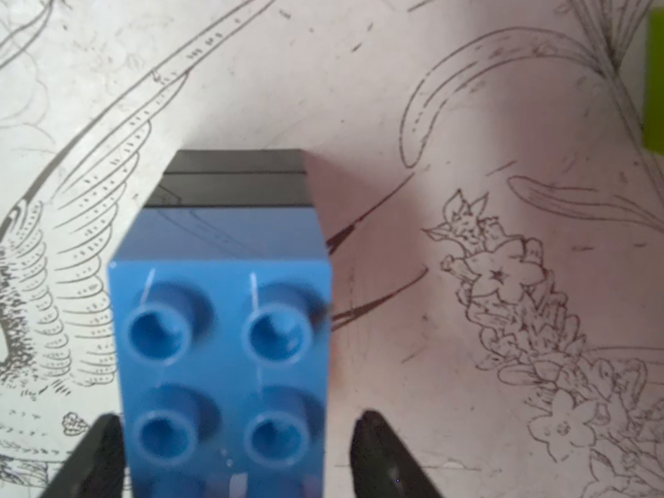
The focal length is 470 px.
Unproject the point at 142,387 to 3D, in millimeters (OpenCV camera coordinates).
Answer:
(-28, 19, 69)

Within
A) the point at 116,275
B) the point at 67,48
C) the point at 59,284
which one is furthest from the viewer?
the point at 59,284

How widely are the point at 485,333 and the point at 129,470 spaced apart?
0.103 meters

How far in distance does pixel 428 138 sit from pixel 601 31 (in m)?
0.044

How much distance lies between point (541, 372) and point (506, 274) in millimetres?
31

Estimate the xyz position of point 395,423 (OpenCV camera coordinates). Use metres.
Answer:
(0.017, 0.047, 0.156)

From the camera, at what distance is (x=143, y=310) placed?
0.203ft

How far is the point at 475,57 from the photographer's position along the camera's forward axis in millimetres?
116

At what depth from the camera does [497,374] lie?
15.3 centimetres

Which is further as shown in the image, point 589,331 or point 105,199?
point 589,331

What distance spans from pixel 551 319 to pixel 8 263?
0.493ft

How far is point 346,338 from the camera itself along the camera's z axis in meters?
0.142

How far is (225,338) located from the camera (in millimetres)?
68

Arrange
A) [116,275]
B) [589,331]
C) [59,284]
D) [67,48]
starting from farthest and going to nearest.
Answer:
1. [589,331]
2. [59,284]
3. [67,48]
4. [116,275]

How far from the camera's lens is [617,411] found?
162 mm

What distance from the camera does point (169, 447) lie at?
0.234 ft

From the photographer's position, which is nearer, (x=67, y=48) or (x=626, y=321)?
(x=67, y=48)

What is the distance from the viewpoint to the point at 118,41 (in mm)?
101

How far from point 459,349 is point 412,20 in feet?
0.279

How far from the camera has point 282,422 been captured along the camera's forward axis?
2.99 inches

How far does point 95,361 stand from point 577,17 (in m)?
0.150

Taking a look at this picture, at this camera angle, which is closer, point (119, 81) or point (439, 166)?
point (119, 81)

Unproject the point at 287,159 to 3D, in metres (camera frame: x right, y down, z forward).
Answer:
(-0.011, -0.021, 0.113)
